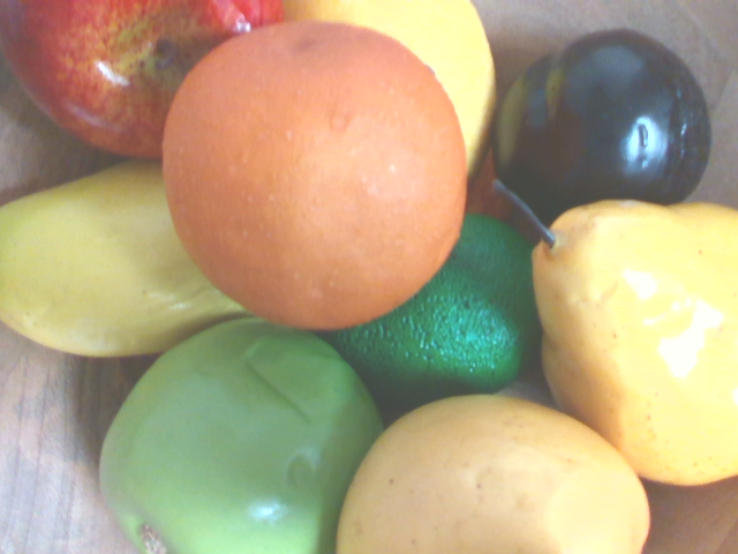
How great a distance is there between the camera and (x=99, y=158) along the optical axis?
23.3 centimetres

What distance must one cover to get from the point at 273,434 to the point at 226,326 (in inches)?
1.51

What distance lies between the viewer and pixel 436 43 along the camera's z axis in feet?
0.675

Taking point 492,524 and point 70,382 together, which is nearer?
point 492,524

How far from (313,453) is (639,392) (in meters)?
0.085

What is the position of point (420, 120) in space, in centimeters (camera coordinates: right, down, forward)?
(1.1, -3.3, 15.6)

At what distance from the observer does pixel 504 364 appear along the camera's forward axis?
20.5 cm

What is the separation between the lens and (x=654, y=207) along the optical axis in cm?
18.8

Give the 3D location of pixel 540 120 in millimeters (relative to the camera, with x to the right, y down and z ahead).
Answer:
(50, -45, 209)

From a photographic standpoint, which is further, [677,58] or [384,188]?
[677,58]

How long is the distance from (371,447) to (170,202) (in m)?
0.084

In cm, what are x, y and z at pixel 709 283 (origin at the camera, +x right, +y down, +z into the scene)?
(8.5, 0.3, 17.7)

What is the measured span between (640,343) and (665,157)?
0.058 meters

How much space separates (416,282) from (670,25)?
0.126 m

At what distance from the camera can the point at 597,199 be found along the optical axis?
0.204 meters

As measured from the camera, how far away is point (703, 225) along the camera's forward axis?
0.187 meters

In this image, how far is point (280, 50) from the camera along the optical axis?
155 mm

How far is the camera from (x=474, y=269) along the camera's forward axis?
0.676 ft

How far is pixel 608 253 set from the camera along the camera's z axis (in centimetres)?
17.4

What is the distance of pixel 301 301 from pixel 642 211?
0.301 feet
